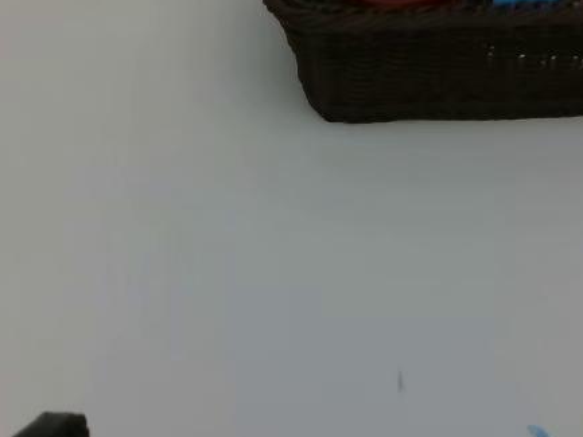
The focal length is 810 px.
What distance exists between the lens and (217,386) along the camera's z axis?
42.0cm

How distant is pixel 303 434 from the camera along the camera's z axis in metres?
0.403

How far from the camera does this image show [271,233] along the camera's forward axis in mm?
488

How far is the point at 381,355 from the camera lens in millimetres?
433

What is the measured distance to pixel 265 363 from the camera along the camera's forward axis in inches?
16.91

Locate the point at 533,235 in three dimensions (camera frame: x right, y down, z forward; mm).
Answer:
(146, 11, 488)

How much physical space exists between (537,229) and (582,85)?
10.4 centimetres

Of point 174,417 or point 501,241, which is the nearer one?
point 174,417

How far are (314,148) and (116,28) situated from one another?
187mm

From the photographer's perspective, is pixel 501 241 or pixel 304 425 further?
pixel 501 241

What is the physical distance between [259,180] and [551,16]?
0.198 metres

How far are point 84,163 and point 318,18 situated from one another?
0.175 metres

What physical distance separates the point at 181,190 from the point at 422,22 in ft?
0.579

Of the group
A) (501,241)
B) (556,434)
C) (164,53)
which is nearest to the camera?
(556,434)

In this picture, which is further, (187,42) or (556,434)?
(187,42)

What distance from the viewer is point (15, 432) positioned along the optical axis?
0.403m

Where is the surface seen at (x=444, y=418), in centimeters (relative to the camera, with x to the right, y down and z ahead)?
(7.8, 10.2, 41.0)

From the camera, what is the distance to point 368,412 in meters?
0.412

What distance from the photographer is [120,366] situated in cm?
42.8

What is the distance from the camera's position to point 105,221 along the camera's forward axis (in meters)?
0.492

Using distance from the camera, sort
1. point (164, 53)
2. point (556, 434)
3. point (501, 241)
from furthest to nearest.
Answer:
point (164, 53) → point (501, 241) → point (556, 434)

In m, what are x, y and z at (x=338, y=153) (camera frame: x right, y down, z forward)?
(0.031, -0.042, 0.533)

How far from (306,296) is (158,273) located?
0.280ft
